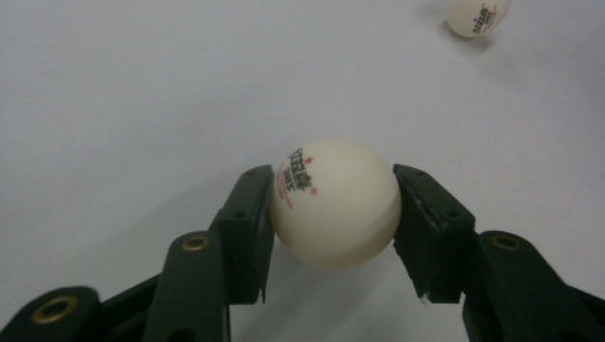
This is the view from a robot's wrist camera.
Q: ok so the white ball at (336, 204) and the spot at pixel (591, 30), which one is further away from the camera in this shot
A: The spot at pixel (591, 30).
Q: If I drew a straight line from the white ball at (336, 204) to the spot at pixel (474, 254), how long would it be?
A: 3.2 cm.
Q: Between the spot at pixel (333, 297) and the spot at pixel (273, 94), which is at greater depth?
A: The spot at pixel (273, 94).
Q: What's the distance from my viewpoint to the spot at pixel (207, 40)?
A: 19.0 cm.
Q: So which is further, the spot at pixel (474, 254) or the spot at pixel (468, 16)?
A: The spot at pixel (468, 16).
Q: Estimate how far from the lens the spot at pixel (431, 116) is.
A: 18.5 cm.
Q: Roughly how far is the spot at pixel (333, 297) from the spot at pixel (468, 16) in the actual scene?
A: 20.6 cm.
